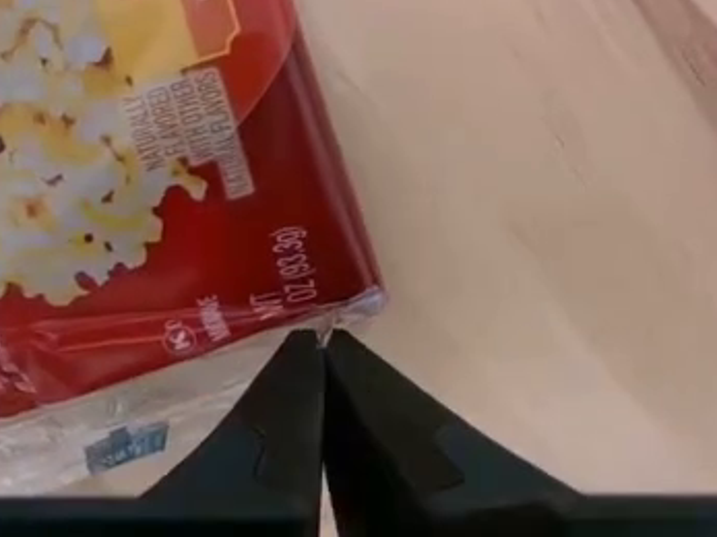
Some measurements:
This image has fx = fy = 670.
Please verify whether the lens is less than 20 cm from the spot at pixel column 87, row 217.
Yes

Please report the distance between the lens and the spot at pixel column 329, row 81.
About 11.2 cm

What is the true 3D distance from the spot at pixel column 87, row 217 to the spot at pixel column 329, row 81?
About 4.6 cm

